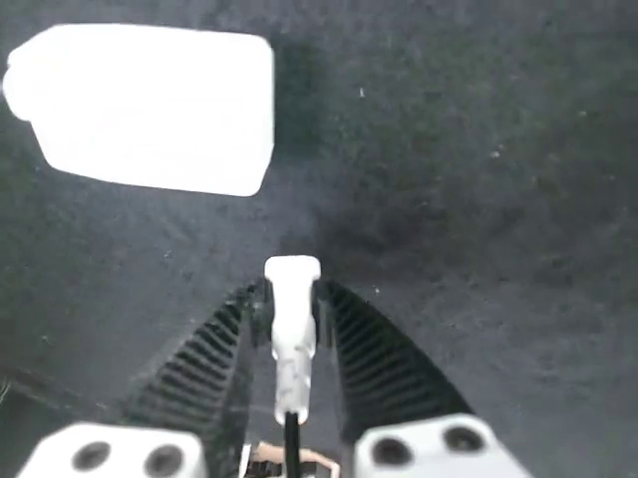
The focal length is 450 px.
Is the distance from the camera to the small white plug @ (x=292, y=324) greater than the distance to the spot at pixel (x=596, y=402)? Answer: no
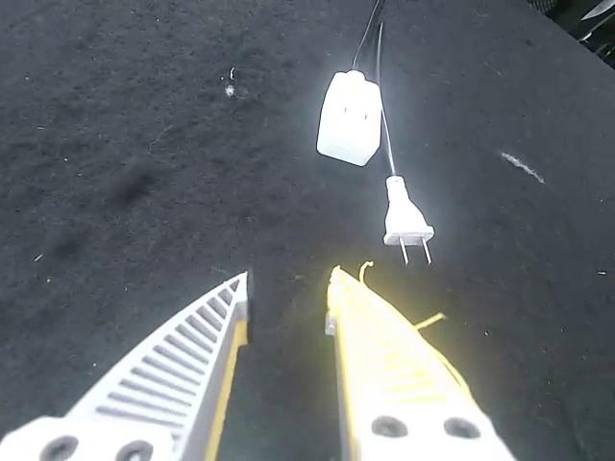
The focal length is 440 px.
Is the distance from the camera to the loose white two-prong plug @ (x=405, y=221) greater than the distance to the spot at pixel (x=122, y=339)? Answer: yes
